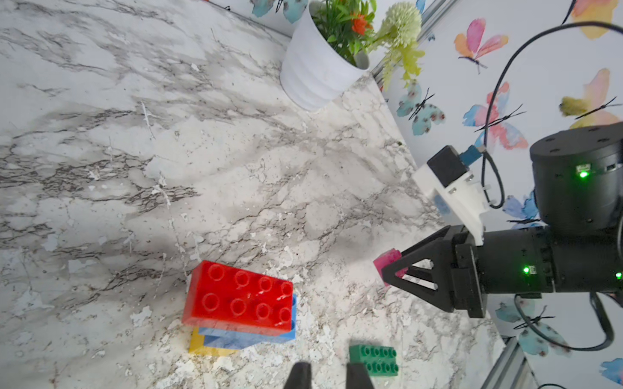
Need to know the nearer one: pixel (606, 284) or pixel (299, 206).
Pixel (606, 284) is in front.

what is the distance from camera to pixel (467, 23) minus the distance to pixel (560, 308)
(Unit: centimetres) A rough figure will do.
Pixel (467, 23) is farther by 13 cm.

Check which of pixel (212, 365) and pixel (362, 221) is farther from the camera.
The farther one is pixel (362, 221).

I want to know how far pixel (315, 171) is from the camera. (Unit: centimetres) A rough figure will do.
It's roughly 46 cm from the lens.

